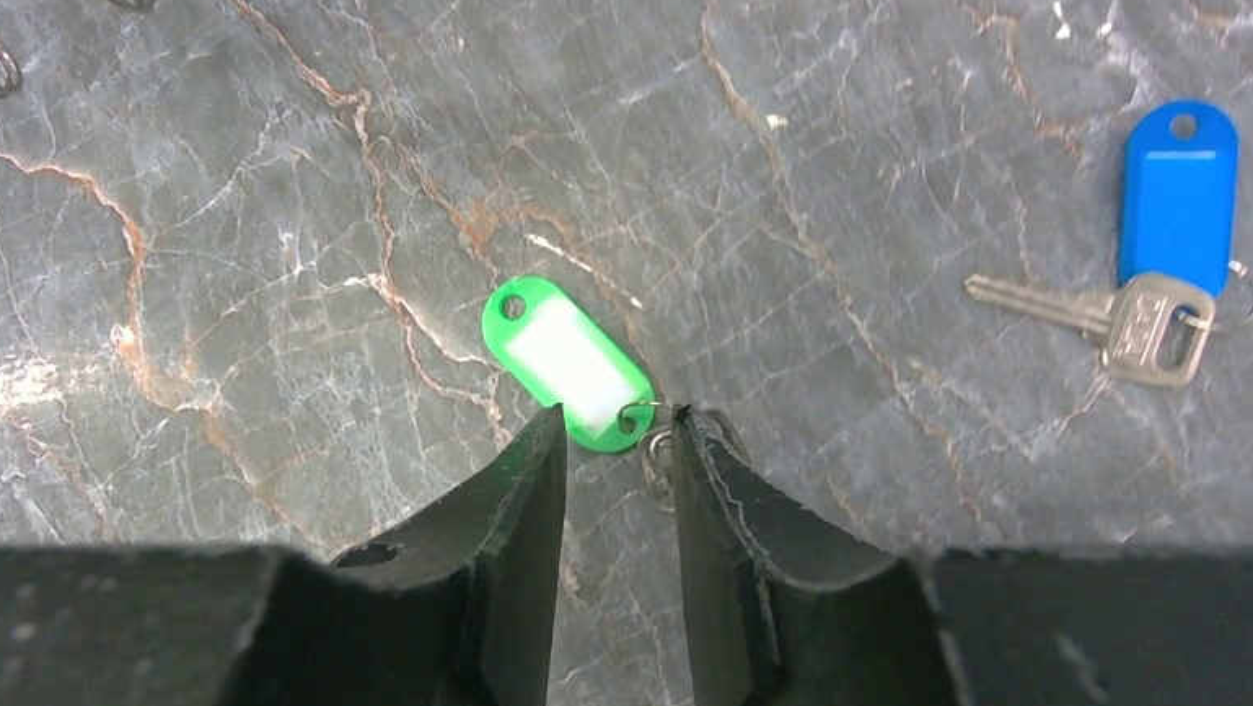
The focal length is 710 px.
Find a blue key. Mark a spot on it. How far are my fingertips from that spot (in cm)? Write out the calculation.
Where the fingertips would meet: at (617, 421), depth ≈ 15.0 cm
Blue key: at (1183, 142), depth ≈ 15.7 cm
Ahead = object depth − fingertip depth = 15.7 − 15.0 = 0.7 cm
Right of the fingertips ≈ 12.8 cm
Down from the fingertips ≈ -6.2 cm
Straight-line distance = √(ahead² + right² + down²) = √(0.7² + 12.8² + (-6.2)²) = 14.2 cm
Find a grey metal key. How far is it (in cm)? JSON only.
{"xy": [1120, 318], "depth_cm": 15.9}
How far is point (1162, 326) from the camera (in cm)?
15.8
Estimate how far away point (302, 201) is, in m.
0.176
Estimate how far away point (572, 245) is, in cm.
17.1
